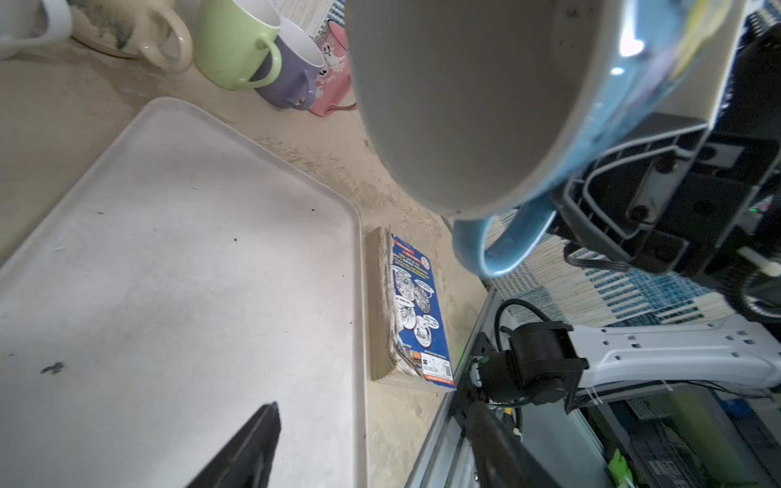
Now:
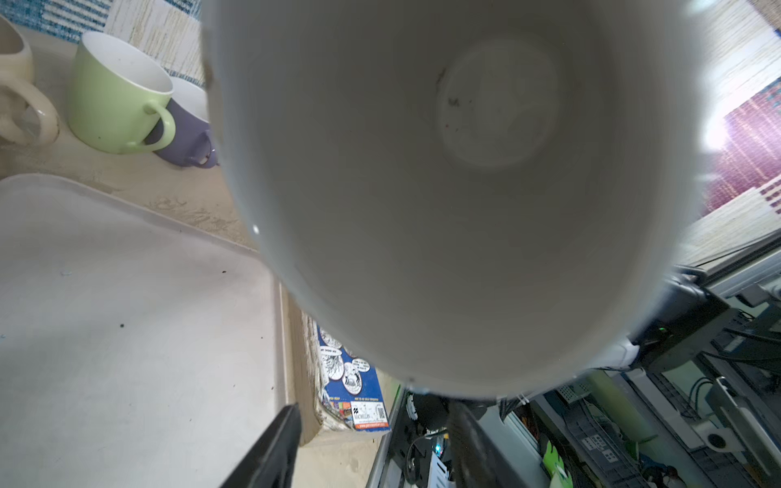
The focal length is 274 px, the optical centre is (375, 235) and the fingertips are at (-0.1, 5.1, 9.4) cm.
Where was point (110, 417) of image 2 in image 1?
[227, 312]
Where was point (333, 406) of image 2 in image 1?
[406, 352]
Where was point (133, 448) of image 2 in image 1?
[243, 342]
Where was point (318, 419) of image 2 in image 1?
[392, 360]
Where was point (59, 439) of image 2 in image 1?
[193, 319]
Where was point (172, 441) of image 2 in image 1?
[272, 345]
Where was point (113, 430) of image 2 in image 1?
[229, 323]
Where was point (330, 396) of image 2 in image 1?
[403, 342]
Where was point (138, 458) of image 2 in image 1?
[246, 351]
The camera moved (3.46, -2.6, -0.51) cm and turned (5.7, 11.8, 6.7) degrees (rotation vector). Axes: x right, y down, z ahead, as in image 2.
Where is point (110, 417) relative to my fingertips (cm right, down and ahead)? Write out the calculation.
In image 1: (227, 312)
Lens distortion: small
With the camera's turn undone = (227, 312) rotated by (-5.7, -11.8, -6.7) degrees = (150, 381)
Shift in x = 150 - 110 = 40 px
Pixels from centre = 150 - 375 = -225 px
Depth = (focal length × move right - pixels from centre × move ahead) / shift = (274 × 3.46 - (-225) × (-0.51)) / 40 = (948.04 - 114.75) / 40 = 833.29 / 40 = 20.8 cm
Right of the camera ≈ -20.1 cm
Down from the camera ≈ 13.0 cm
From the fingertips = (right, down, depth) - fingertips = (-20.1, 13.0, 20.8) - (-0.1, 5.1, 9.4) = (-20.0, 7.9, 11.4) cm
Between the fingers? no
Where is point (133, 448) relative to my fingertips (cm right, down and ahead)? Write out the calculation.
In image 1: (243, 342)
Lens distortion: small
With the camera's turn undone = (243, 342) rotated by (-5.7, -11.8, -6.7) degrees = (174, 414)
Shift in x = 174 - 133 = 41 px
Pixels from centre = 174 - 375 = -201 px
Depth = (focal length × move right - pixels from centre × move ahead) / shift = (274 × 3.46 - (-201) × (-0.51)) / 41 = (948.04 - 102.51) / 41 = 845.53 / 41 = 20.6 cm
Right of the camera ≈ -18.1 cm
Down from the camera ≈ 15.1 cm
From the fingertips = (right, down, depth) - fingertips = (-18.1, 15.1, 20.6) - (-0.1, 5.1, 9.4) = (-18.0, 10.0, 11.2) cm
Between the fingers? no
